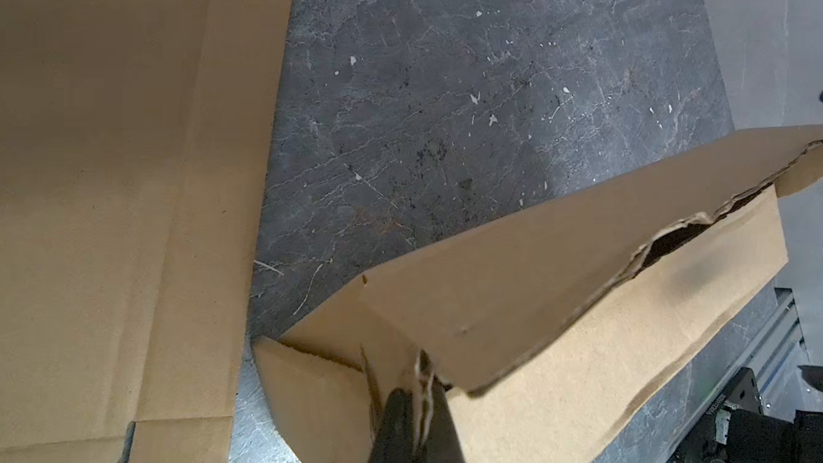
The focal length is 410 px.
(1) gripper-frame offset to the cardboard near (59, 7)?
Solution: Move the gripper 176 mm to the left, 68 mm up and 162 mm forward.
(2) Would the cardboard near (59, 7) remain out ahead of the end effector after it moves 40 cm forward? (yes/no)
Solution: No
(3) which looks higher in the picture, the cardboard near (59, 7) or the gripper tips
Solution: The cardboard near (59, 7) is higher in the picture.
